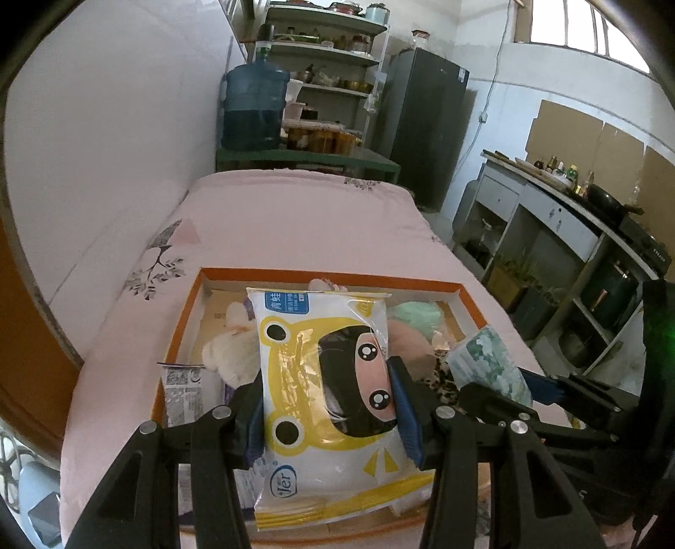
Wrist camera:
How far is the surface at 416,186 from where the picture was taken, in millimeters?
Answer: 2142mm
Which is closer to the camera if you compare the surface at 517,202 and the surface at 183,375?
Answer: the surface at 183,375
What distance separates the surface at 233,130 from the camera, in millimeters?
Answer: 862mm
Under 70mm from the camera, the surface at 198,381? Reply YES or NO.
Answer: NO
How far does the surface at 300,314 sit from the surface at 183,375, in millimeters?
Answer: 92mm
